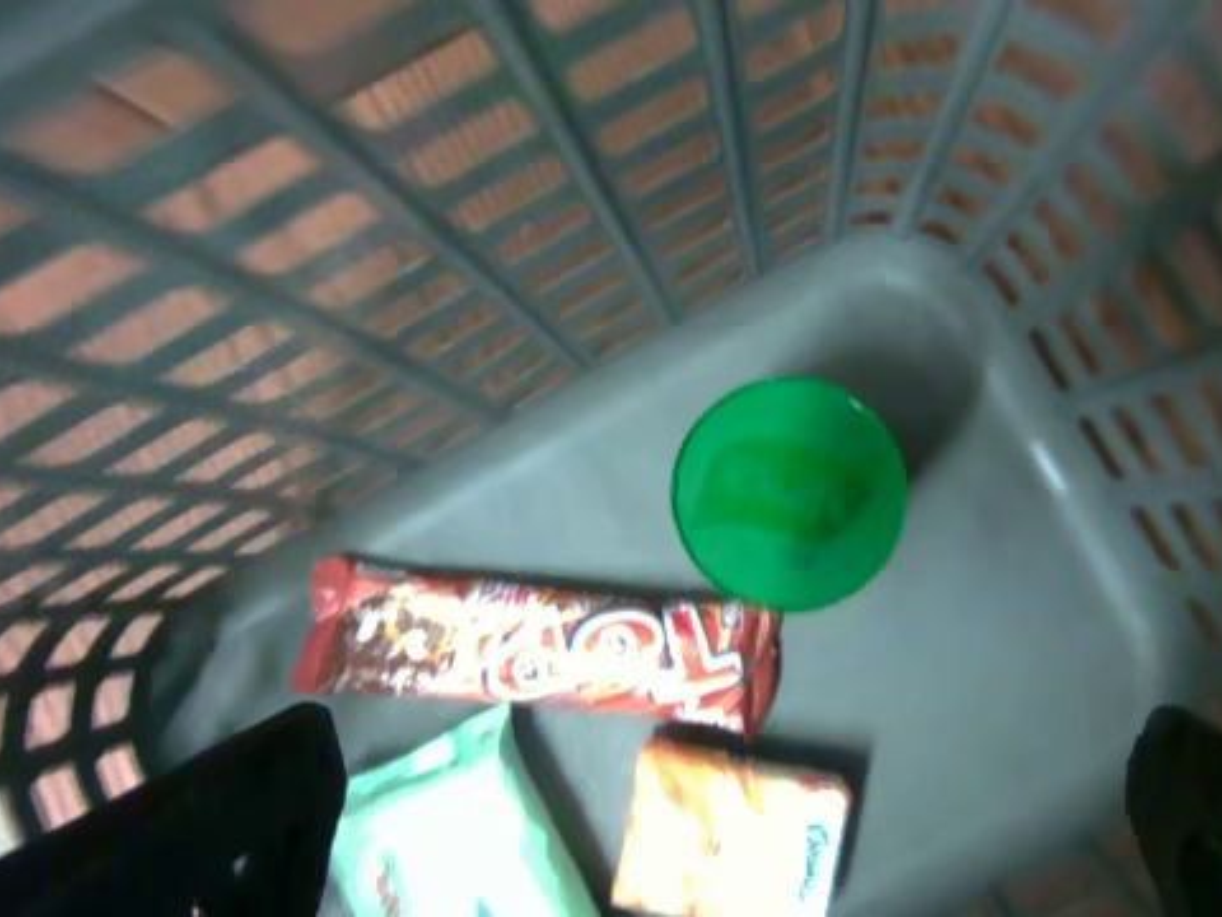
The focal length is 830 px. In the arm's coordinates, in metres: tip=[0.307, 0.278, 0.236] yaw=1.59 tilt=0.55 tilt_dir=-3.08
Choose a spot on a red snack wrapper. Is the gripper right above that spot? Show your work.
Red snack wrapper: at (421, 635)
Going straight down, the gripper lands at: (739, 605)
Error right in the image ≈ -0.118 m
Error up in the image ≈ -0.013 m
Image right, in the arm's axes = (cos(yaw), sin(yaw)) = (cos(1.59), sin(1.59)) = (-0.019, 1.000)
Image up, in the arm's axes = (-sin(yaw), cos(yaw)) = (-1.000, -0.019)
Move = error right · image right + error up · image up = -0.118 · (-0.019, 1.000) + (-0.013) · (-1.000, -0.019) = (0.015, -0.118) m
Target = tip + move = (0.307, 0.278) + (0.015, -0.118) = (0.322, 0.160) m
Length of the move = √(0.015² + (-0.118)²) = 0.119 m
Lined up (within 0.02 m)? 0.119 ≥ 0.02, so no
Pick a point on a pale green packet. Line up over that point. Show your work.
Pale green packet: at (449, 852)
Going straight down, the gripper lands at: (739, 605)
Error right in the image ≈ -0.104 m
Error up in the image ≈ -0.088 m
Image right, in the arm's axes = (cos(yaw), sin(yaw)) = (cos(1.59), sin(1.59)) = (-0.019, 1.000)
Image up, in the arm's axes = (-sin(yaw), cos(yaw)) = (-1.000, -0.019)
Move = error right · image right + error up · image up = -0.104 · (-0.019, 1.000) + (-0.088) · (-1.000, -0.019) = (0.090, -0.102) m
Target = tip + move = (0.307, 0.278) + (0.090, -0.102) = (0.397, 0.176) m
Length of the move = √(0.090² + (-0.102)²) = 0.136 m
Lined up already (within 0.02 m)? 0.136 ≥ 0.02, so no
